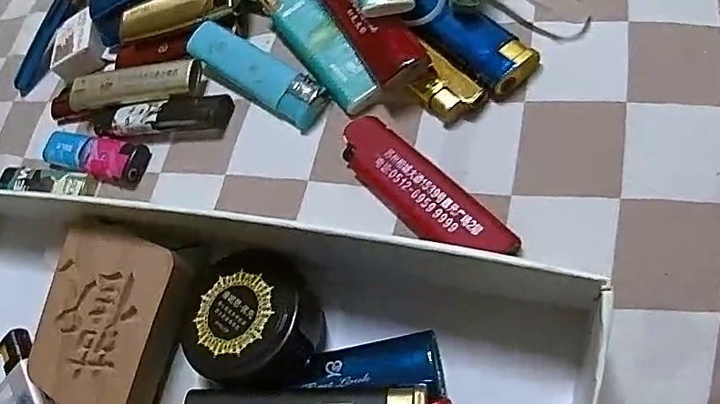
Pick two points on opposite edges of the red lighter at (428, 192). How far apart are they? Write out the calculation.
Real size ≈ 2.2 cm
Edge pixels: (403, 223), (444, 174)
Size in the image = √((444 − 403)² + (223 − 174)²) = 64 px
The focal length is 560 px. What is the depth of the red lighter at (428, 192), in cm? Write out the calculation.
Depth = focal length × real size ÷ size in the image = 560 × 2.2 ÷ 64 = 19.2 cm
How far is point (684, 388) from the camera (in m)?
0.153
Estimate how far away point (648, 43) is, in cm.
18.1
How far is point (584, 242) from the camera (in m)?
0.176
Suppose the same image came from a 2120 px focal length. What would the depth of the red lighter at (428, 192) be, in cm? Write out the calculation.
Depth = focal length × real size ÷ size in the image = 2120 × 2.2 ÷ 64 = 72.9 cm
